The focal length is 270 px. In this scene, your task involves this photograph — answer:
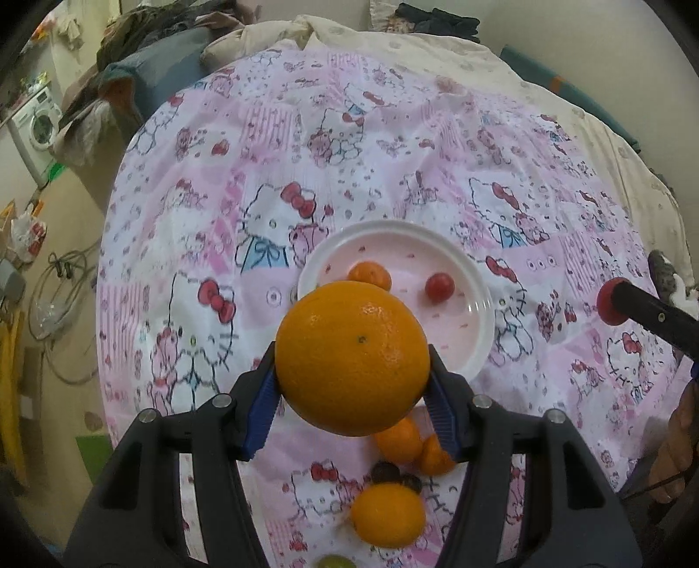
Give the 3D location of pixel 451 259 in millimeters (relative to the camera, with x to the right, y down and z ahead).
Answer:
(114, -24, 292)

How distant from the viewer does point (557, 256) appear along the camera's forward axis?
1.023ft

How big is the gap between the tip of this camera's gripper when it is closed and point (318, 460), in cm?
13.0

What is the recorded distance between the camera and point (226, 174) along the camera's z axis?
31.7cm

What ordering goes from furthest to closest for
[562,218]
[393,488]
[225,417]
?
[562,218] → [393,488] → [225,417]

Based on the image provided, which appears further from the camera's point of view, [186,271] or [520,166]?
[520,166]

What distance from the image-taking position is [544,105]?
63.9 centimetres

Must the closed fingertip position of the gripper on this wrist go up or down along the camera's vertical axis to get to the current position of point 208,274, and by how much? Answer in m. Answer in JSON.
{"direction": "up", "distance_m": 0.041}

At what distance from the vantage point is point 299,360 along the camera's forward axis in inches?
3.46

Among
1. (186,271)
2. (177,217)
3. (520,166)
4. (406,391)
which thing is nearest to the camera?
(406,391)

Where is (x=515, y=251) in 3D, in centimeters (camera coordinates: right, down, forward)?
(22.5, -4.0, 31.8)

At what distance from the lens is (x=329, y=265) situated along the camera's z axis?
27.1 centimetres

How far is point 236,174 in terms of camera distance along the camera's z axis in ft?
1.063

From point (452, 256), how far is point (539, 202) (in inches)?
9.39

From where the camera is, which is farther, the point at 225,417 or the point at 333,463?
the point at 333,463

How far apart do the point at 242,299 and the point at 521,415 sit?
23.7cm

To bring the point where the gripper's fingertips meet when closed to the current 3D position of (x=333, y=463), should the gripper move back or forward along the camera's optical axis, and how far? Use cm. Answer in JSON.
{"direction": "forward", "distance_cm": 5.6}

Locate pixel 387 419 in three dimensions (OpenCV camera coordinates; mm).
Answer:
(13, 50, 87)

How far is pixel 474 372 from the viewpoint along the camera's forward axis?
0.717 feet

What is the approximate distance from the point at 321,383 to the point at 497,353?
9.17 inches

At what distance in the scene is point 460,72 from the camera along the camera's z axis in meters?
0.737

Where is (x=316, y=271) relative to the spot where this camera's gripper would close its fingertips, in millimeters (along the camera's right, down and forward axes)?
(-33, -43, 129)

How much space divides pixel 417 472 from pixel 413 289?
18.8 centimetres

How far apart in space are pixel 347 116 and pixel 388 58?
1.595ft

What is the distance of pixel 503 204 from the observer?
36.2 centimetres

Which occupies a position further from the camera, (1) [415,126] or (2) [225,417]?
(1) [415,126]

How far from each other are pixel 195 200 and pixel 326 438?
0.971 feet
